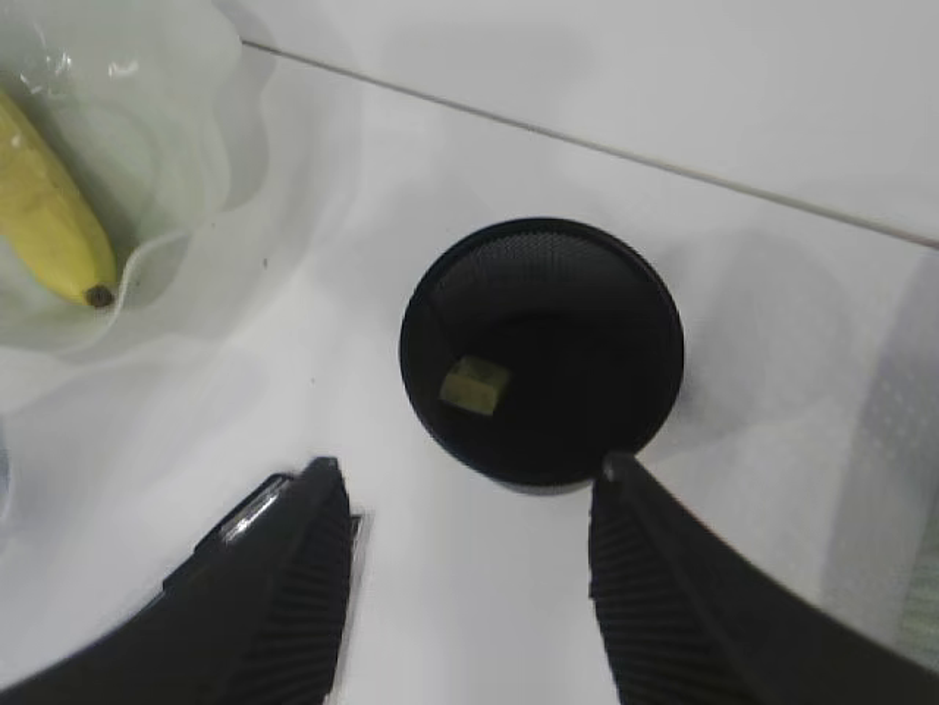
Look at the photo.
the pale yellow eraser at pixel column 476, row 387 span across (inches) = 0.9
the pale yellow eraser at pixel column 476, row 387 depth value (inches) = 11.0
